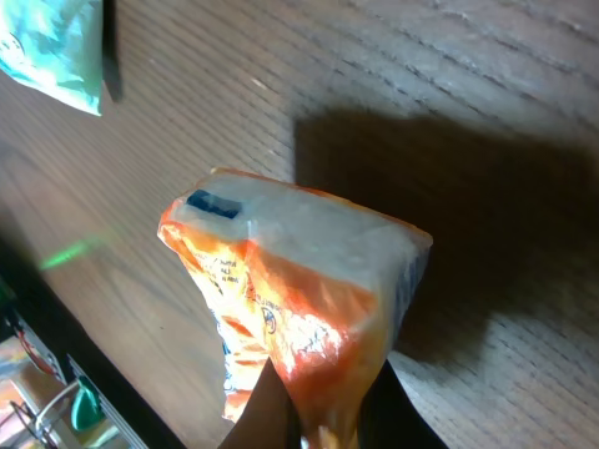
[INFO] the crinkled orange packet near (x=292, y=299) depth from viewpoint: 7 cm
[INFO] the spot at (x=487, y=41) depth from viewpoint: 6 cm
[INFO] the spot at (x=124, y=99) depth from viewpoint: 15 cm
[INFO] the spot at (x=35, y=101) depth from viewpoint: 20 cm
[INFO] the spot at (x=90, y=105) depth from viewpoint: 14 cm
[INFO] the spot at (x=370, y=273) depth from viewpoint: 7 cm
